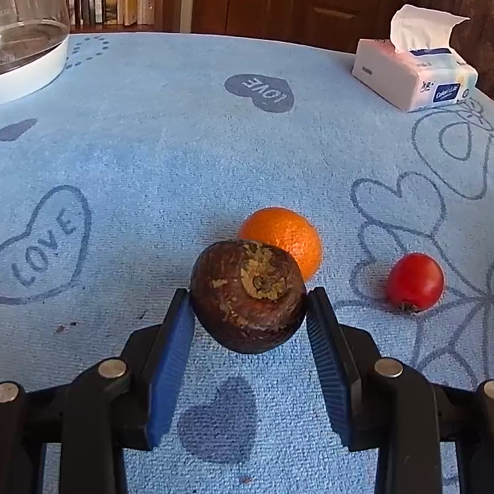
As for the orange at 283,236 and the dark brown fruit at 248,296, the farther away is the orange.
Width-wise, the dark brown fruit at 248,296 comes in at 3.8 centimeters.
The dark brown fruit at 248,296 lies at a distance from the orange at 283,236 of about 4.9 centimeters.
